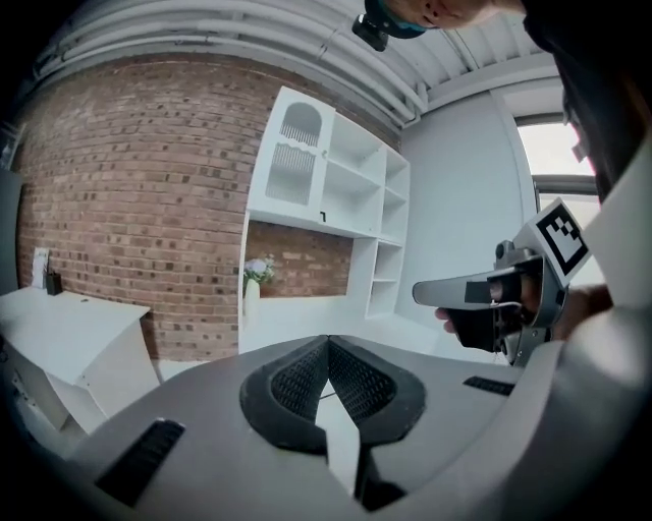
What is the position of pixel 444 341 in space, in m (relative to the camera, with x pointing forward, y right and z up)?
(0.931, 0.906, -0.646)

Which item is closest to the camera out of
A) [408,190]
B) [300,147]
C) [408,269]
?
[300,147]

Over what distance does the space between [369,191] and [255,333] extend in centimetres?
99.9

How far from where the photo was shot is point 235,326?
0.795 meters

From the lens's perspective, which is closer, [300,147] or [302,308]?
[300,147]

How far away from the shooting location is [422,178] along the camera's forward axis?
1.175 m

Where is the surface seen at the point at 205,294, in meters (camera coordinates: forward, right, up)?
(0.699, -0.665, -0.200)

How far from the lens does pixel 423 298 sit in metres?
0.140

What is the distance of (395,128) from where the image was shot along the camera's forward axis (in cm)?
130.5

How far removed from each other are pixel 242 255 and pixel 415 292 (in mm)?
558

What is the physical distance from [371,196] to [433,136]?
104.2 centimetres

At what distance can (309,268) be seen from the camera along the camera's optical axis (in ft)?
3.262

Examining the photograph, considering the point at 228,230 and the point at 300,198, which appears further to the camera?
the point at 228,230

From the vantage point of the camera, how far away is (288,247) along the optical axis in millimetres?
911

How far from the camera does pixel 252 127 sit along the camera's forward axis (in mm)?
698

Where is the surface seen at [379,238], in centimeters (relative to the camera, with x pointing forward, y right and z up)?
(87.2, 30.7, 11.5)

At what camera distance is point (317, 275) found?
1.029 m

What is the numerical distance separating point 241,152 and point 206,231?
19.10 inches

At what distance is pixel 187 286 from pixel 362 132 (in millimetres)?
1310

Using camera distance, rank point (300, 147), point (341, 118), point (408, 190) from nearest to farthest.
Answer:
point (300, 147), point (341, 118), point (408, 190)

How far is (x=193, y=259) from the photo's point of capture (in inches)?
25.76

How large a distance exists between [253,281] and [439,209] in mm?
1415

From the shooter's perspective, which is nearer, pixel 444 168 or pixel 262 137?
pixel 262 137
